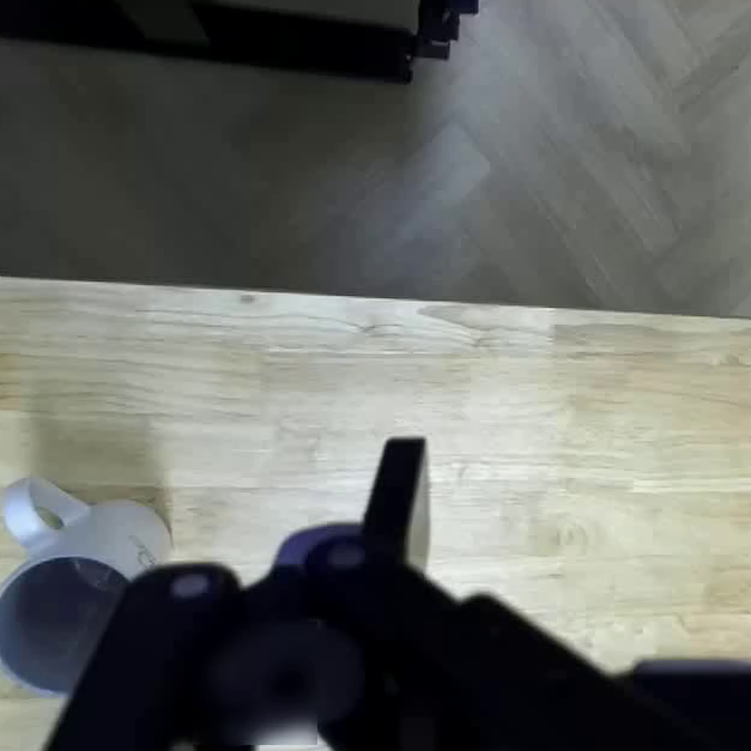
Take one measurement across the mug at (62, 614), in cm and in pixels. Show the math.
True size ≈ 11.1 cm
Endpoints: (43, 693), (90, 507)
Size in the image = √((90 − 43)² + (693 − 507)²) = 192 px
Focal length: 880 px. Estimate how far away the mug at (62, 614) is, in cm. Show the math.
Depth = focal length × true size / size in the image = 880 × 11.1 / 192 = 50.9 cm
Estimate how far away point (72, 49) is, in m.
1.179
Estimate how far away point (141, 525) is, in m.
0.563
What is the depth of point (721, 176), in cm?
138.4
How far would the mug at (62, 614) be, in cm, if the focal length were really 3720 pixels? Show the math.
Depth = focal length × true size / size in the image = 3720 × 11.1 / 192 = 215.1 cm
